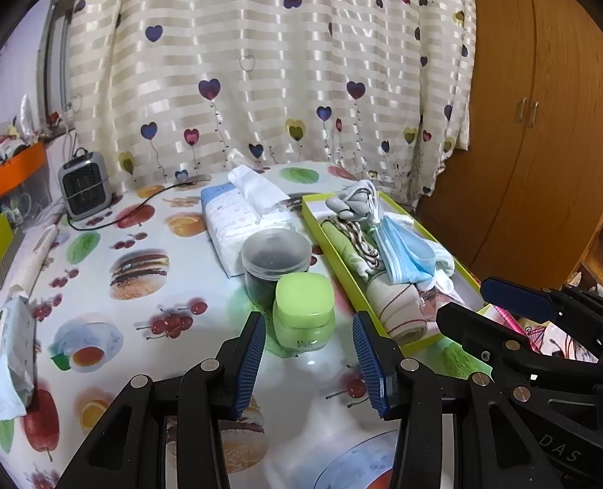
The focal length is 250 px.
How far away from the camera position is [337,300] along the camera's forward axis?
269 mm

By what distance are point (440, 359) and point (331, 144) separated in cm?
69.2

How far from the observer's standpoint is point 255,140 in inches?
26.27

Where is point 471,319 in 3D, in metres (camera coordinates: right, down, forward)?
(0.081, 0.035, 0.093)

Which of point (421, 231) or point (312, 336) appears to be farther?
point (421, 231)

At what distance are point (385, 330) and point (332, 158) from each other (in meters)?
0.672

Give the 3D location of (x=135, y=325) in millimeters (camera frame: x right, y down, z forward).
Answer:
(-183, 87, 216)

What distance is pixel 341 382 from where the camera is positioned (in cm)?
19.1

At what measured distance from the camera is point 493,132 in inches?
25.71

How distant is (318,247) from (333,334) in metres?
0.139

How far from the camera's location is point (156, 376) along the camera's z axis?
0.177 metres

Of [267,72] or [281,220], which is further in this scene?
[267,72]

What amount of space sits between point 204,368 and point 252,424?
131 mm

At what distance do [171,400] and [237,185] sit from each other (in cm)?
29.2

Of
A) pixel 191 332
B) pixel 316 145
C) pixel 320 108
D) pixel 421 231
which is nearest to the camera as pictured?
pixel 191 332

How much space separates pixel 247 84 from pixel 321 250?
20.41 inches

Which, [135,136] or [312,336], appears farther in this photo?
[135,136]

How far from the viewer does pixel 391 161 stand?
0.868m

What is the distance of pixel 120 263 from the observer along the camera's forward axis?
290 millimetres

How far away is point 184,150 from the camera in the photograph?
580 mm

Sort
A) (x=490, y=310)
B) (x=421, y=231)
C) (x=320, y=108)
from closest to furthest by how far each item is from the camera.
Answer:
(x=490, y=310), (x=421, y=231), (x=320, y=108)

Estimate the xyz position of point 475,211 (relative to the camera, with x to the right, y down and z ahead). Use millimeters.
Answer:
(717, -143, 835)

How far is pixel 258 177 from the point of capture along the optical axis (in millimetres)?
318
